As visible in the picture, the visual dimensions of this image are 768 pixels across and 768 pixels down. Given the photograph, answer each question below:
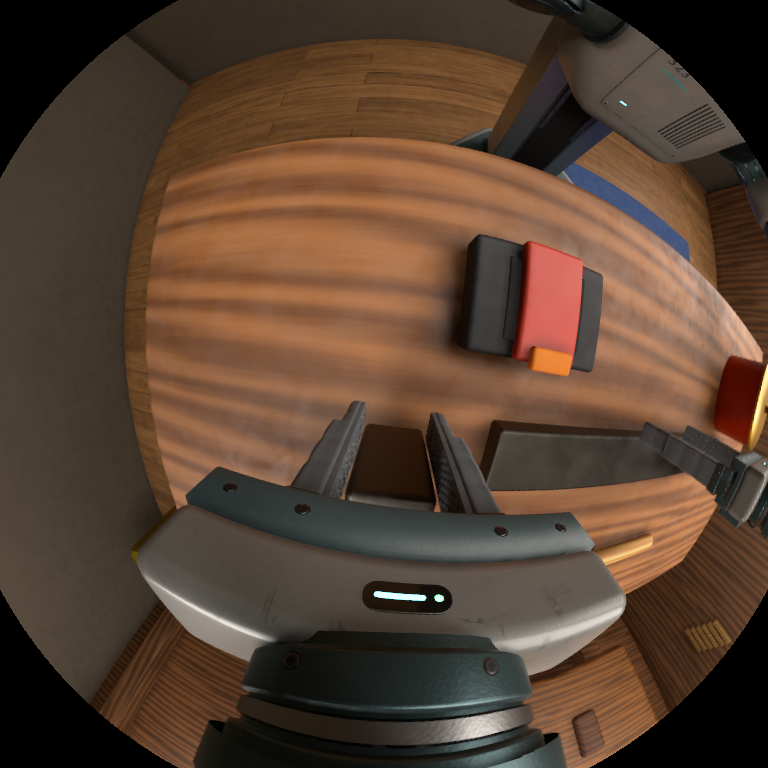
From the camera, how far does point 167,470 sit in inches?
11.62

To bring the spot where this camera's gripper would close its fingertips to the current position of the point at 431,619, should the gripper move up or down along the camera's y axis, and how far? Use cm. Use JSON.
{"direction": "down", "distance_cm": 1.7}

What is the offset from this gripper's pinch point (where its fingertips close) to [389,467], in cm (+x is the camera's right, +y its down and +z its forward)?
(-0.6, 2.1, -5.2)

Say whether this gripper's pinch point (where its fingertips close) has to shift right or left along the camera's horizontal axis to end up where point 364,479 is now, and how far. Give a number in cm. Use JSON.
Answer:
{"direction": "left", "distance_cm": 2.1}

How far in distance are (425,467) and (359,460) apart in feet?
0.137

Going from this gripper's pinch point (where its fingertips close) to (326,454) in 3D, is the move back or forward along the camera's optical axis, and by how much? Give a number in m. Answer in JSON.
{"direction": "back", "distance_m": 0.089}

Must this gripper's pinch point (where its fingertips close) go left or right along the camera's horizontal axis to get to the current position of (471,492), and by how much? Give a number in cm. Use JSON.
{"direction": "right", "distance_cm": 2.7}

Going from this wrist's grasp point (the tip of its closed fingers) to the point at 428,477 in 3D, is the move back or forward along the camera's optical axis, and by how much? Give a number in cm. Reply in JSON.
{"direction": "back", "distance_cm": 5.9}

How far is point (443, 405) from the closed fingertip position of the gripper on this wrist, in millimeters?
64

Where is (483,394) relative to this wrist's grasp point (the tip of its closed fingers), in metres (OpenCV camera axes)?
(0.087, -0.019, 0.038)

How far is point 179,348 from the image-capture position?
0.249m

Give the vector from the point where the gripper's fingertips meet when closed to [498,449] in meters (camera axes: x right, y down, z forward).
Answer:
(0.097, 0.032, 0.019)

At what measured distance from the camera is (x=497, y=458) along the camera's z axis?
22.6cm

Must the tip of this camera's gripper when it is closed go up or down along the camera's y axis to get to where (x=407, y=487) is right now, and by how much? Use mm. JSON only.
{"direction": "down", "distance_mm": 27}

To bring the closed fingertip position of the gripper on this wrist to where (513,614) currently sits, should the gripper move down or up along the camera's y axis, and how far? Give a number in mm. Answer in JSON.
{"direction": "down", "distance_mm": 20}

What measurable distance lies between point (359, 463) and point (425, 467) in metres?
0.041

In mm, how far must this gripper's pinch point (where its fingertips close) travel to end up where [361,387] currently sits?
58

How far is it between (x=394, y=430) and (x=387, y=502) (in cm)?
8.7

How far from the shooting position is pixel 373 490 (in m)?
0.130

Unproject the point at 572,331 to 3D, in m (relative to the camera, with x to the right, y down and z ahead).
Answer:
(0.158, -0.044, 0.178)
